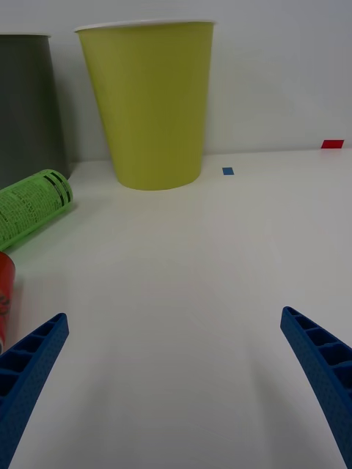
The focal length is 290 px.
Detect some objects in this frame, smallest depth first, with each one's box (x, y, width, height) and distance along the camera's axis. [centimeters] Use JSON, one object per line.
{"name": "green can", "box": [0, 169, 73, 82], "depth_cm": 35.4}
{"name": "yellow bucket", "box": [76, 21, 137, 169], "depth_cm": 38.1}
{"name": "dark gray bucket", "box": [0, 34, 70, 155], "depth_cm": 45.9}

